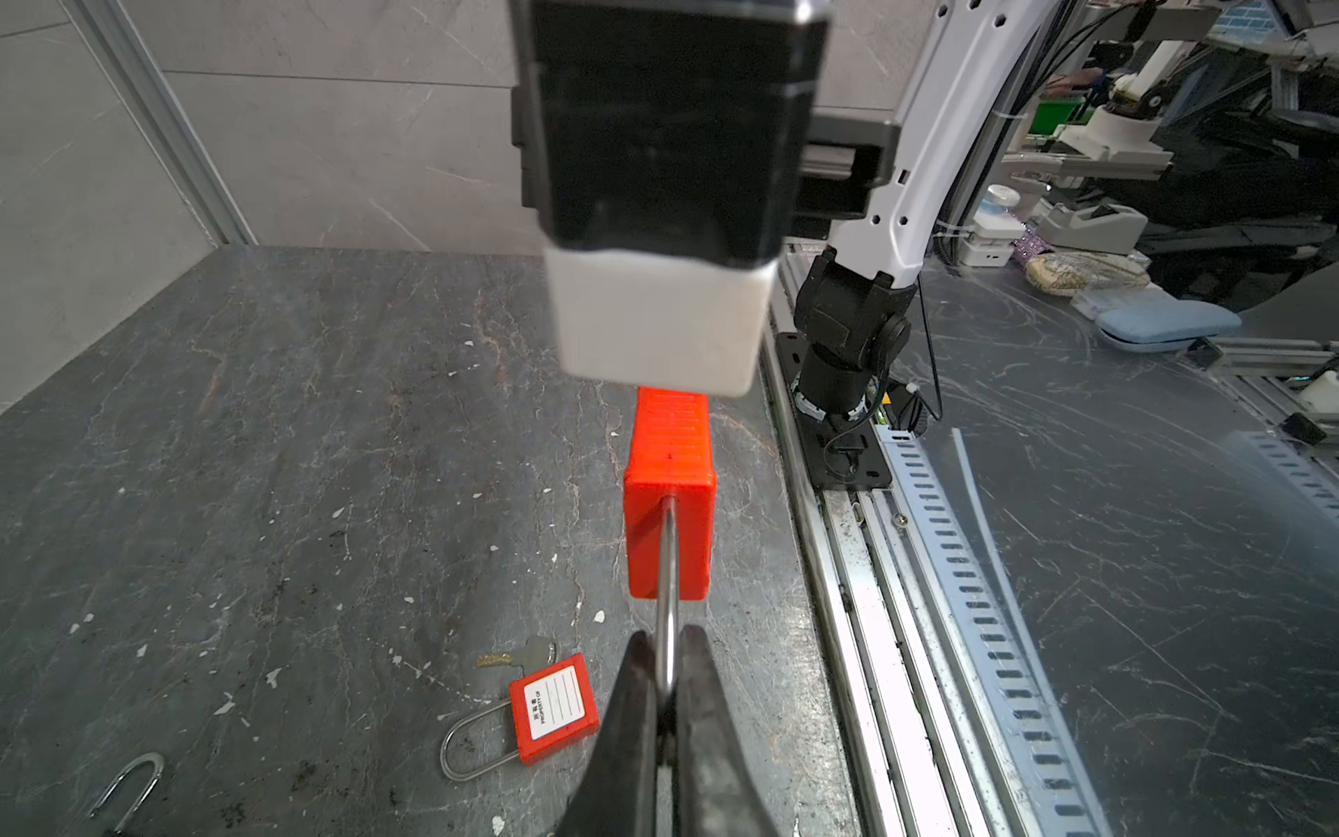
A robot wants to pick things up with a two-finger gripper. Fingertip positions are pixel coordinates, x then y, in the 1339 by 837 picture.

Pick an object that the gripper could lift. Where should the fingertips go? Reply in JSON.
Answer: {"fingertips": [[499, 737], [609, 686]]}

